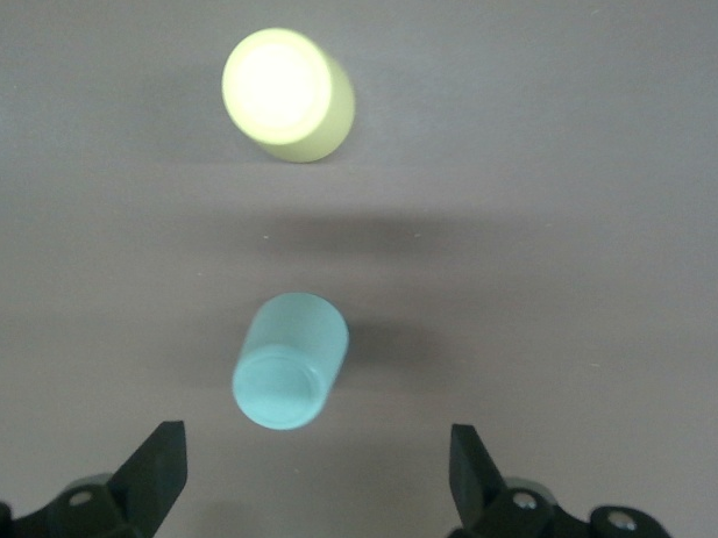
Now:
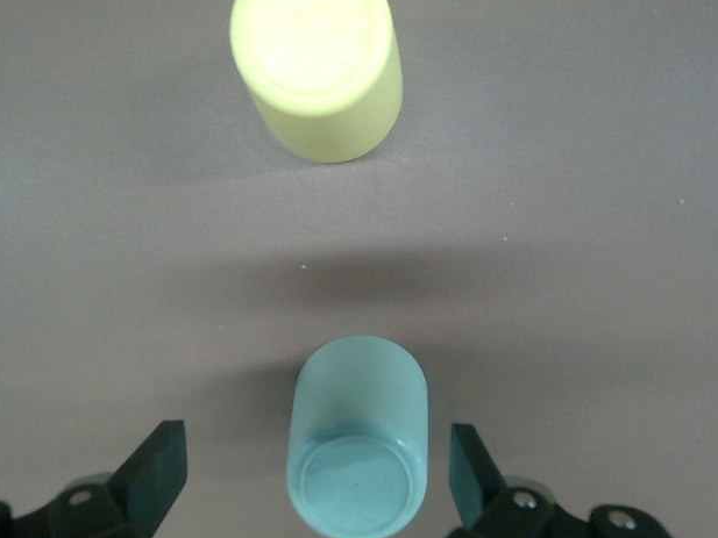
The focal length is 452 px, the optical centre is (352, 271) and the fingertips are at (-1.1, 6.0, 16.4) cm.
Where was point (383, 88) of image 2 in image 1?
[330, 123]
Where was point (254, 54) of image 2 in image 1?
[237, 99]
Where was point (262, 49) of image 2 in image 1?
[242, 97]
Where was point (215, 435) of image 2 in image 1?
[186, 354]
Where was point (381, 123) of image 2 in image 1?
[331, 141]
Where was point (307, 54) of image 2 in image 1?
[274, 103]
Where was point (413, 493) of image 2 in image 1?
[314, 401]
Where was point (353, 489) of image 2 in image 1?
[276, 394]
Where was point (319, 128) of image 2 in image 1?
[281, 148]
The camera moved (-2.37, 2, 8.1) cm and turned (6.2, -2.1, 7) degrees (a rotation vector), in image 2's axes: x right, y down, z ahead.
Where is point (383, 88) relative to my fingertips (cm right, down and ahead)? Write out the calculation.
Same point in image 1: (330, 123)
Lens distortion: small
With the camera's turn undone = (330, 123) rotated by (-6.2, 2.1, -7) degrees = (333, 178)
Shift in y = 178 - 88 = 90 px
Pixels from centre = 178 - 271 = -93 px
Depth = (focal length * move down - pixels from centre * move ahead) / shift = (452 * 2 - (-93) * 8.1) / 90 = (904 - (-753.3)) / 90 = 1657.3 / 90 = 18.4 cm
Right of the camera = (x - centre x) * depth / focal length = (383 - 352) * 18.4 / 452 = 1.3 cm
Down from the camera = (y - centre y) * depth / focal length = (88 - 271) * 18.4 / 452 = -7.4 cm
From the fingertips = (right, down, depth) - fingertips = (1.3, -7.4, 18.4) - (-1.1, 6.0, 16.4) = (2.4, -13.4, 2.0) cm
Would closing now pinch that exact spot? no
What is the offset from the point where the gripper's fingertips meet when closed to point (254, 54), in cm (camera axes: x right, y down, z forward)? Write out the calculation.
Same point in image 1: (237, 99)
Lens distortion: small
With the camera's turn undone = (237, 99) rotated by (-6.2, 2.1, -7) degrees = (242, 168)
Shift in y = 168 - 54 = 114 px
Pixels from centre = 168 - 271 = -103 px
Depth = (focal length * move down - pixels from centre * move ahead) / shift = (452 * 2 - (-103) * 8.1) / 114 = (904 - (-834.3)) / 114 = 1738.3 / 114 = 15.2 cm
Right of the camera = (x - centre x) * depth / focal length = (254 - 352) * 15.2 / 452 = -3.3 cm
Down from the camera = (y - centre y) * depth / focal length = (54 - 271) * 15.2 / 452 = -7.3 cm
From the fingertips = (right, down, depth) - fingertips = (-3.3, -7.3, 15.2) - (-1.1, 6.0, 16.4) = (-2.2, -13.3, -1.2) cm
Would closing now pinch that exact spot? no
